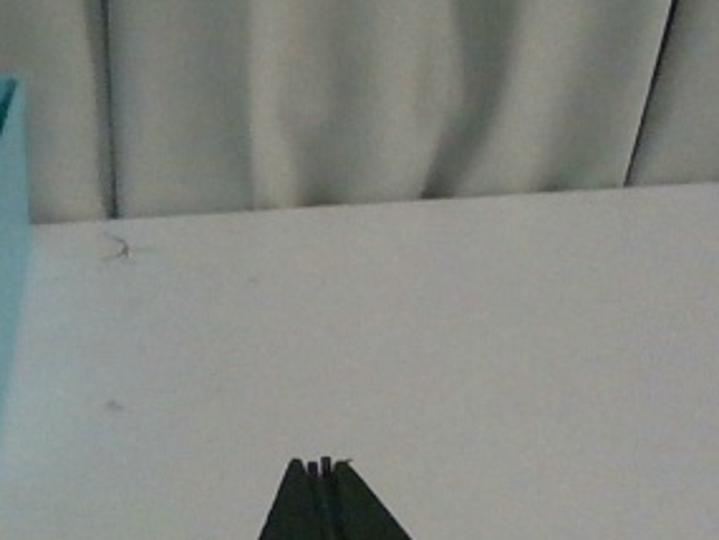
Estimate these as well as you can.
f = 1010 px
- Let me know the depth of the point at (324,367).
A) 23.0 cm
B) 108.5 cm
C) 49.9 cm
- C
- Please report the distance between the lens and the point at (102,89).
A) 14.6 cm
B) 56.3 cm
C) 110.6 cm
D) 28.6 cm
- B
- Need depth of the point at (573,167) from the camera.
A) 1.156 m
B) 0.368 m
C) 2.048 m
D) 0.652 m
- D
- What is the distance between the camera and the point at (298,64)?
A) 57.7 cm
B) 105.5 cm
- A
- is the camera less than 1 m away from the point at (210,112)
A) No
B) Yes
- B
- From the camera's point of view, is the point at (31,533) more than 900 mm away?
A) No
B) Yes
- A
